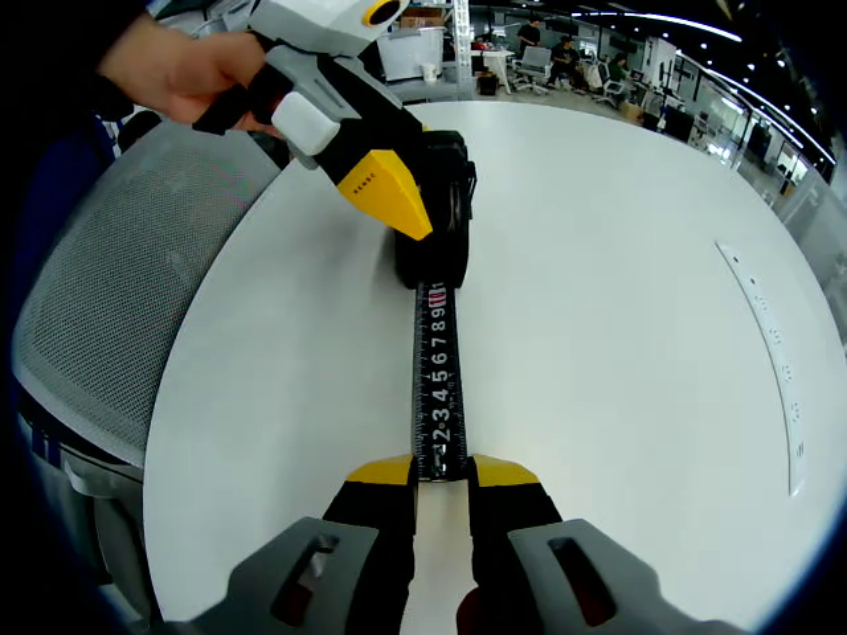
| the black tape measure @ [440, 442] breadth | 2 centimetres |
